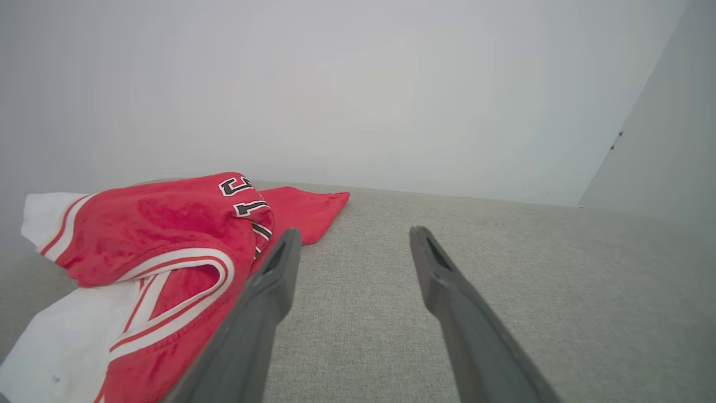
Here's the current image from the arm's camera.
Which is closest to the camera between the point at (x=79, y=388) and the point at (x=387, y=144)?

point at (x=79, y=388)

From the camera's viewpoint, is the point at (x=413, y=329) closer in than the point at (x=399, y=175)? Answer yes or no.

Yes.

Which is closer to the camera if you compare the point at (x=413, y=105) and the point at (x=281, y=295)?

point at (x=281, y=295)

